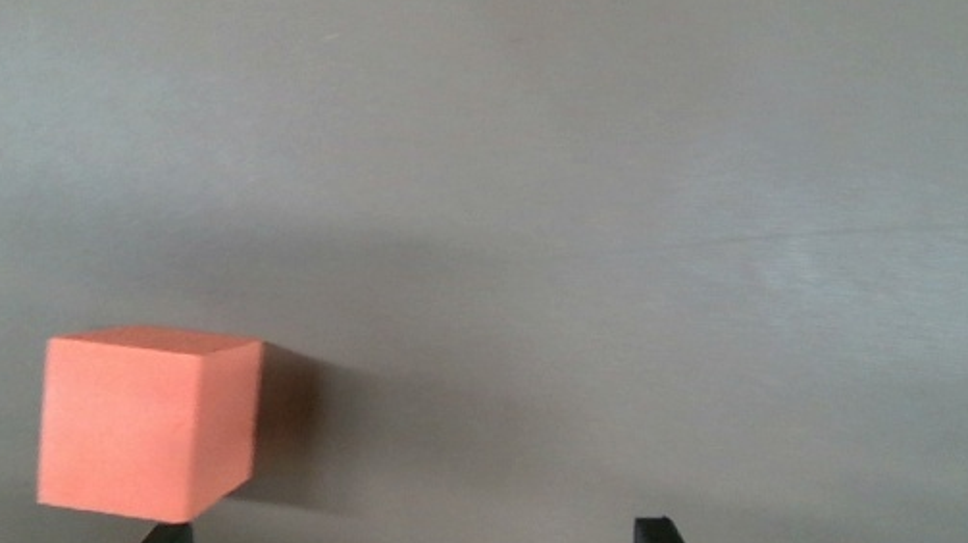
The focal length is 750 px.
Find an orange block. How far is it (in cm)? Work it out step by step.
Pixel: (147, 438)
Edges: (43, 413), (254, 432)
Apparent size = sqrt((254 - 43)**2 + (432 - 413)**2) = 212 px
Physical size ~ 8.0 cm
Depth = focal length * physical size / apparent size = 750 * 8.0 / 212 = 28.3 cm
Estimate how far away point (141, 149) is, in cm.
32.7
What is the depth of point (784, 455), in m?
0.297
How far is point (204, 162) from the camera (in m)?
0.324
